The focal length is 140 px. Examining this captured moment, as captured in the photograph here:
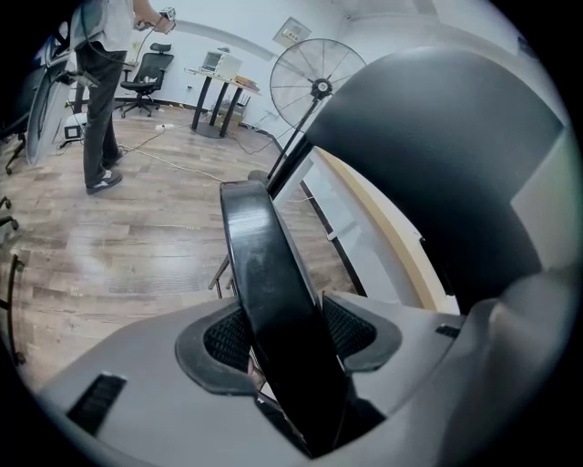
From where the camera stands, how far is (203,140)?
1398 millimetres

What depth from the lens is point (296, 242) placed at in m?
1.25

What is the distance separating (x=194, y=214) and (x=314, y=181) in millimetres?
1523

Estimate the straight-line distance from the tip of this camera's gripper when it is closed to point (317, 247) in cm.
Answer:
129.8

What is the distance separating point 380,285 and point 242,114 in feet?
11.28

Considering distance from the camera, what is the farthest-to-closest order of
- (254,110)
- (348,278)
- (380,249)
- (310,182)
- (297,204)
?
(254,110), (310,182), (297,204), (348,278), (380,249)

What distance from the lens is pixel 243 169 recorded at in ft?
4.82

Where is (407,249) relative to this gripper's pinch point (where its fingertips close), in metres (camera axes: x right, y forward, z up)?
(0.245, 0.133, 0.013)

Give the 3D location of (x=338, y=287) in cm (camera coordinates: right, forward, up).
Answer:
(45.2, 119.9, -53.5)

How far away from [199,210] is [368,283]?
1612 mm

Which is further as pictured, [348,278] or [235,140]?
[235,140]

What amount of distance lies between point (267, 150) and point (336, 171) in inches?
88.77

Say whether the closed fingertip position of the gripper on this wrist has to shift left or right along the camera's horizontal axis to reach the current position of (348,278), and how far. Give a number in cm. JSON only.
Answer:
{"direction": "right", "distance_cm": 61.2}

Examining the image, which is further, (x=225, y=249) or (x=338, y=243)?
(x=338, y=243)

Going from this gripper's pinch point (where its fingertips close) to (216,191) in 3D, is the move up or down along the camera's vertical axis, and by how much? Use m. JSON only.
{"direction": "up", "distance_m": 0.380}

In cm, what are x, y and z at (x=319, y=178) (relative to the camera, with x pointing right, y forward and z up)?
(39.3, 176.7, 70.5)

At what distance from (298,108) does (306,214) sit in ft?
3.59

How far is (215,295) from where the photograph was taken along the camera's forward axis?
65.0cm

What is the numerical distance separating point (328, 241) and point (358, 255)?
37.4 cm

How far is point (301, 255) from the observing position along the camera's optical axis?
46.71 inches

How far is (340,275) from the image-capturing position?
1312mm

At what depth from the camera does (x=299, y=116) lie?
970 mm

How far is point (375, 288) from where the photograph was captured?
1158 mm

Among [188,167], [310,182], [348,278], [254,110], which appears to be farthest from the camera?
[254,110]

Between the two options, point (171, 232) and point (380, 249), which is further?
point (171, 232)

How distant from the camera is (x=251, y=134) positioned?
91.55 inches

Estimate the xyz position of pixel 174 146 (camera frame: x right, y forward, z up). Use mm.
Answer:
(-1225, 1069, 895)
